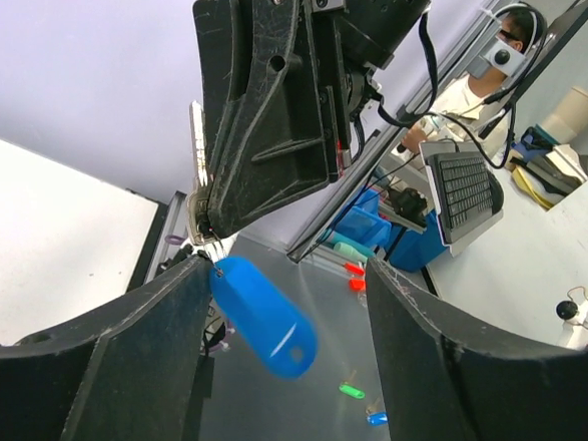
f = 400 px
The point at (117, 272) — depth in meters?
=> 0.635 m.
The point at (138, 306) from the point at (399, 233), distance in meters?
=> 1.848 m.
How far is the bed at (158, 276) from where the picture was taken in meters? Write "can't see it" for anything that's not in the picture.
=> can't see it
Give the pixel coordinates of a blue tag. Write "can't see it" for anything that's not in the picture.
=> (265, 319)
